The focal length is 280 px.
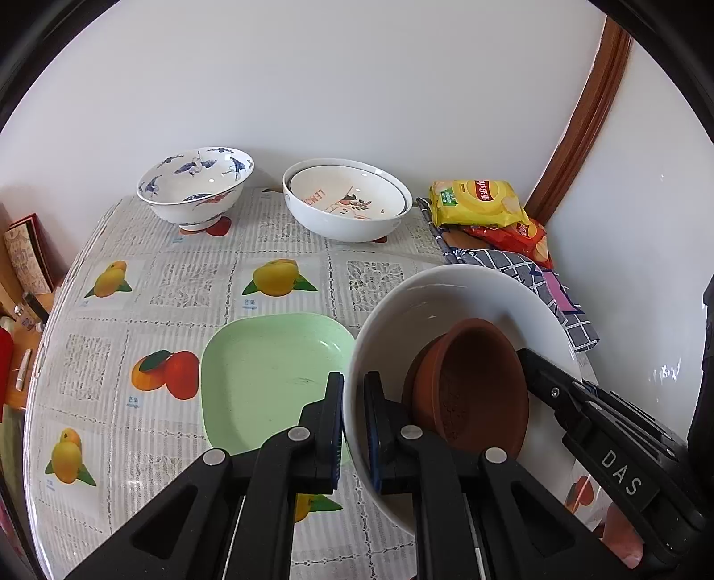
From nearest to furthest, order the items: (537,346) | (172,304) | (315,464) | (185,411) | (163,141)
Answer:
1. (315,464)
2. (537,346)
3. (185,411)
4. (172,304)
5. (163,141)

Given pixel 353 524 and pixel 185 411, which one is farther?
pixel 185 411

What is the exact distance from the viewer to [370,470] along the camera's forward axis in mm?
77

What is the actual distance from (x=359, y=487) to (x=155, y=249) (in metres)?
0.39

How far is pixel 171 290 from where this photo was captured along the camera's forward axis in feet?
0.93

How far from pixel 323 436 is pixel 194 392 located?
0.692 ft

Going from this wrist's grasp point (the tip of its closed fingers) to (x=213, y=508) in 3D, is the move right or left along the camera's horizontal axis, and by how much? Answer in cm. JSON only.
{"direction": "left", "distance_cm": 3.3}

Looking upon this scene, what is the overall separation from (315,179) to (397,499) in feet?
1.48

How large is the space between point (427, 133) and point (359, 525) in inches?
23.41

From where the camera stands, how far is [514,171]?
51.5cm

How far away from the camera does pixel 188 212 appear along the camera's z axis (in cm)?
28.5

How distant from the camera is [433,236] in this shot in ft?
1.51

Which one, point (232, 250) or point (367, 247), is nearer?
point (232, 250)

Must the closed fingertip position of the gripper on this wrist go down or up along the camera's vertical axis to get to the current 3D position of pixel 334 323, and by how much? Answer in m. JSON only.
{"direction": "up", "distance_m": 0.023}

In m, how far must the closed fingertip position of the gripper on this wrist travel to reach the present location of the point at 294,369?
0.13

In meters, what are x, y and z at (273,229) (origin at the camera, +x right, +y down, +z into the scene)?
(-0.117, -0.121, 0.383)

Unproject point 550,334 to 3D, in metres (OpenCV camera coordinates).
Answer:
(0.104, 0.012, 0.117)

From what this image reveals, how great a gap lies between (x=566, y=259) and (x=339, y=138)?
1.967 ft

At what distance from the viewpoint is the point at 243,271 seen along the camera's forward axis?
32.0cm

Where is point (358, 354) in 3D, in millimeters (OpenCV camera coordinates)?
(2, 15, 94)

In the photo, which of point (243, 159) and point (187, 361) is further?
point (243, 159)

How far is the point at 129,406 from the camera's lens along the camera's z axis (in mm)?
194

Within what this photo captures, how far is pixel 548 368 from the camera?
112mm

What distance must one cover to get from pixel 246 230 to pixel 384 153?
292 mm

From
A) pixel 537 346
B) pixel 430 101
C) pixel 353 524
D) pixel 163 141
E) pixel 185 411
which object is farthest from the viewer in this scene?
pixel 430 101

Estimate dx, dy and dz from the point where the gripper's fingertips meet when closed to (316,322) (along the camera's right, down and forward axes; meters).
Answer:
(-0.034, -0.024, 0.128)

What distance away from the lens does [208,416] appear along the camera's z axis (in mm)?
182
